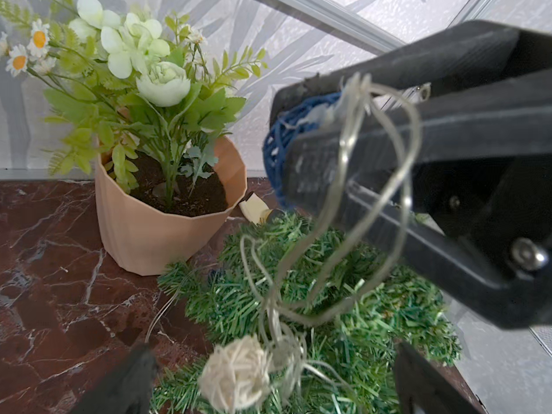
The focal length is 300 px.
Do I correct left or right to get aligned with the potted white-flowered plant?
left

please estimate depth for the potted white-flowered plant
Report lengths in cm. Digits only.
27.2

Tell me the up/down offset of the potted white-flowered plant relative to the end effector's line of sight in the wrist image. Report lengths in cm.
3.5 up

